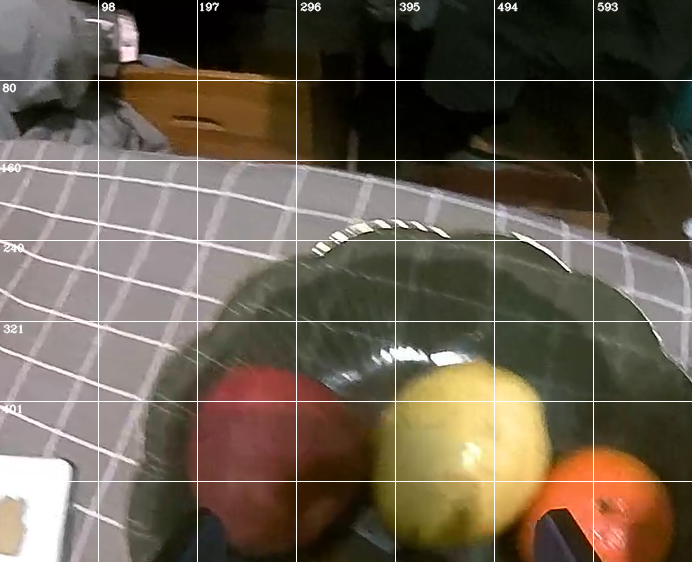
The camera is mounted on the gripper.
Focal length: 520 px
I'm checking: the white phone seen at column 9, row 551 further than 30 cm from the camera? Nope.
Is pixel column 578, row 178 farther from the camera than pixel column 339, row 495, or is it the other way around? pixel column 578, row 178
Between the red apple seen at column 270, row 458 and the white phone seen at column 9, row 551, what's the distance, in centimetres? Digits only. 15.2
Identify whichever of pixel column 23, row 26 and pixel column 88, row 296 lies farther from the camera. pixel column 23, row 26
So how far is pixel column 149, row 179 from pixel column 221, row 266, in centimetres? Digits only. 8.4
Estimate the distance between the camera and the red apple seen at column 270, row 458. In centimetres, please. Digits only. 16.1
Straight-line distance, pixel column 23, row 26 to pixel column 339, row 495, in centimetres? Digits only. 64.0
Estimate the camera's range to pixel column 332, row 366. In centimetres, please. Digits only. 25.4
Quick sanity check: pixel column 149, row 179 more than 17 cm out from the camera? Yep.
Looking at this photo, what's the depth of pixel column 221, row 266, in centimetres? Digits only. 28.8
